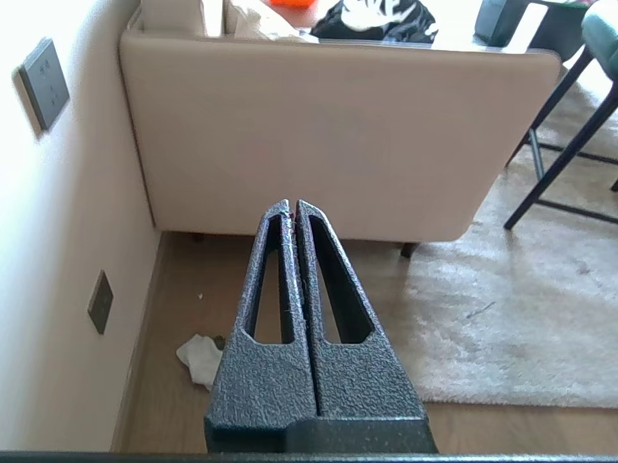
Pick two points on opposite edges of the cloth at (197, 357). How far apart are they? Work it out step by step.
Actual size ≈ 11.2 cm
Edge pixels: (191, 378), (204, 335)
Size in the image = √((204 − 191)² + (378 − 335)²) = 45 px
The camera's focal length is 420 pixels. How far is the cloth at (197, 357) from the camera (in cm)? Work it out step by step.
Distance = focal length × actual size ÷ size in the image = 420 × 11.2 ÷ 45 = 104.5 cm
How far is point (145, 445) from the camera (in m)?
0.93
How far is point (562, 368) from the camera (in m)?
1.07
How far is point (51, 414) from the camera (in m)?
0.57
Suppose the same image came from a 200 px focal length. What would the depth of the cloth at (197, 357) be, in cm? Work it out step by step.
Distance = focal length × actual size ÷ size in the image = 200 × 11.2 ÷ 45 = 49.8 cm
